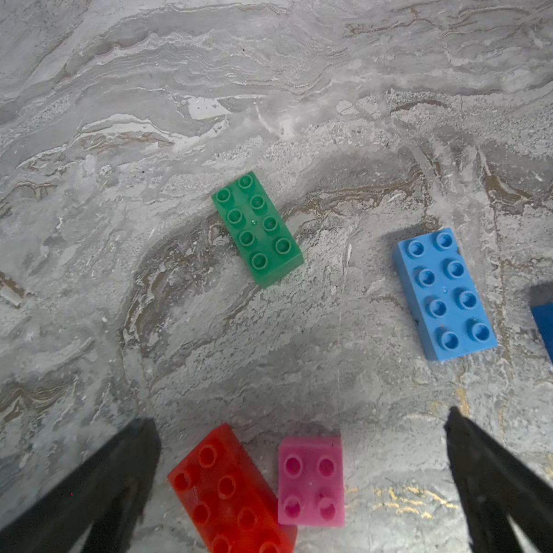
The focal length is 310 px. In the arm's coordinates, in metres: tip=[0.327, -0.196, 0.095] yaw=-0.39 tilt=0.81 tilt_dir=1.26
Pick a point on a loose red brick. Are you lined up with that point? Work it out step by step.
Loose red brick: pixel (226, 492)
Where the gripper would land, going straight down: (315, 409)
Error right in the picture: about -0.043 m
Error up in the picture: about -0.034 m
Picture right, in the arm's axes = (cos(yaw), sin(yaw)) = (cos(-0.39), sin(-0.39)) = (0.925, -0.380)
Picture up, in the arm's axes = (-sin(yaw), cos(yaw)) = (0.380, 0.925)
Move = error right * picture right + error up * picture up = -0.043 * (0.925, -0.380) + (-0.034) * (0.380, 0.925) = (-0.053, -0.015) m
Goal = tip + move = (0.327, -0.196) + (-0.053, -0.015) = (0.274, -0.211) m
Length of the move = sqrt((-0.053)^2 + (-0.015)^2) = 0.055 m
Lined up (within 0.02 m)? 0.055 >= 0.02, so no
